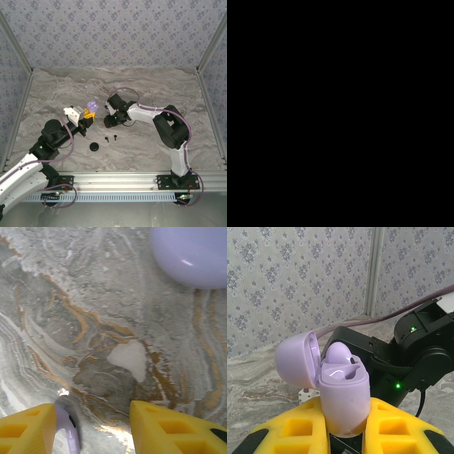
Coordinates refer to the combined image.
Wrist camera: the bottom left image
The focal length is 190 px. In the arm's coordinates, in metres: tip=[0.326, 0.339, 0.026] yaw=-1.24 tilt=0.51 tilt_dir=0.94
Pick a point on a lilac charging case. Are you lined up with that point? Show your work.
Lilac charging case: at (196, 255)
Going straight down, the gripper lands at: (97, 404)
Offset right in the picture ≈ 0.045 m
Offset up in the picture ≈ 0.067 m
Picture right, in the arm's axes = (cos(yaw), sin(yaw)) = (cos(-1.24), sin(-1.24)) = (0.325, -0.946)
Picture up, in the arm's axes = (-sin(yaw), cos(yaw)) = (0.946, 0.325)
Move = offset right × picture right + offset up × picture up = 0.045 × (0.325, -0.946) + 0.067 × (0.946, 0.325) = (0.078, -0.021) m
New position = tip + move = (0.326, 0.339) + (0.078, -0.021) = (0.404, 0.318) m
Length of the move = √(0.078² + (-0.021)²) = 0.081 m
Lined up (within 0.02 m)? 0.081 ≥ 0.02, so no
